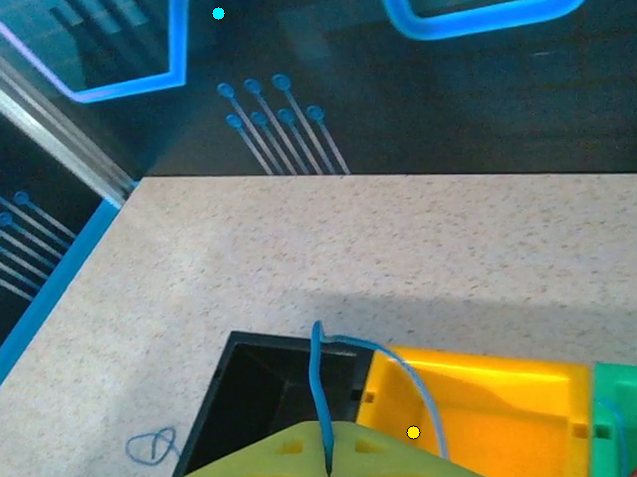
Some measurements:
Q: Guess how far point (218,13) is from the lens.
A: I'd say 42.7 centimetres.
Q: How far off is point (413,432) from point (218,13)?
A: That's roughly 37.2 centimetres.
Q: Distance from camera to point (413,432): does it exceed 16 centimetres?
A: yes
